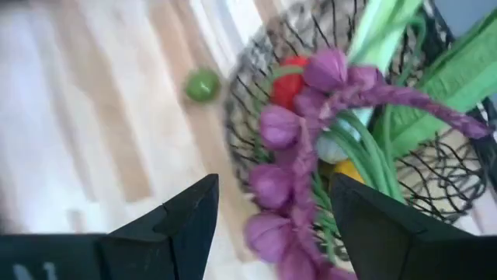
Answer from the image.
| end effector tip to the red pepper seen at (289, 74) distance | 23 centimetres |
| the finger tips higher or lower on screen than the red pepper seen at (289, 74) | lower |
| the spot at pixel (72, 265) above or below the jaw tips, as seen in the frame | below |
